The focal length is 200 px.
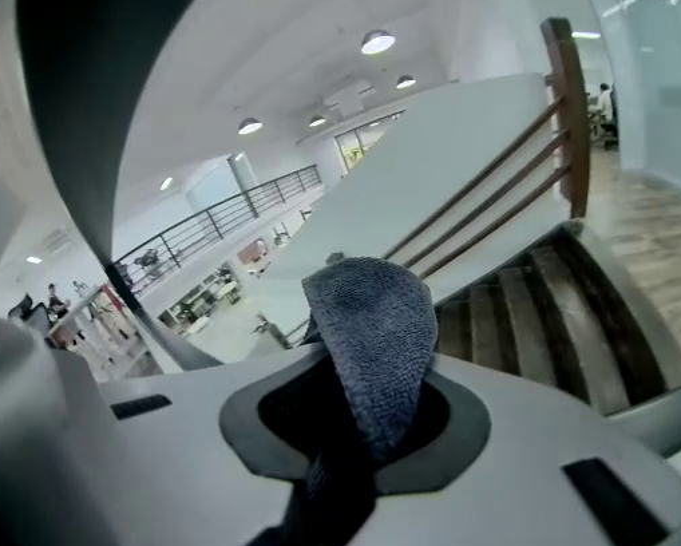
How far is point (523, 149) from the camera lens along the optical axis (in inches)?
30.65

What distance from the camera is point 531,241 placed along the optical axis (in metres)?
1.014

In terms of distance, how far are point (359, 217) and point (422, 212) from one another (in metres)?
0.503

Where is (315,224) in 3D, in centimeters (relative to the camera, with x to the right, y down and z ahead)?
(-23.7, -44.1, 180.4)

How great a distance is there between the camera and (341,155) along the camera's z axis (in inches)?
249.79

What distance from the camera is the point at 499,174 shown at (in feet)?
3.049

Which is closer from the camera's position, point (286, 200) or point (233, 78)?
point (233, 78)

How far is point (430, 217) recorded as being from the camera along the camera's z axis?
1293mm

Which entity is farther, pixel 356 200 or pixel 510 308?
pixel 356 200

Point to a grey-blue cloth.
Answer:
[368,328]

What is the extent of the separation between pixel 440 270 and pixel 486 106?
120.0 cm

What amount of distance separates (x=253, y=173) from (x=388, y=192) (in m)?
5.285

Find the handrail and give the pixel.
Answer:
(217,221)

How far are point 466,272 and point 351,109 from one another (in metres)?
5.316

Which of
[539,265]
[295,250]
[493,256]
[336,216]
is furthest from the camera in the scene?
[295,250]

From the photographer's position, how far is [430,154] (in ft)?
3.537

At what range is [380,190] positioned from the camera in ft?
4.488

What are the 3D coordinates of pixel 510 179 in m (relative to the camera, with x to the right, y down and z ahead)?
(1.047, -0.559, 0.910)

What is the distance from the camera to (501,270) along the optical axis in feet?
3.958
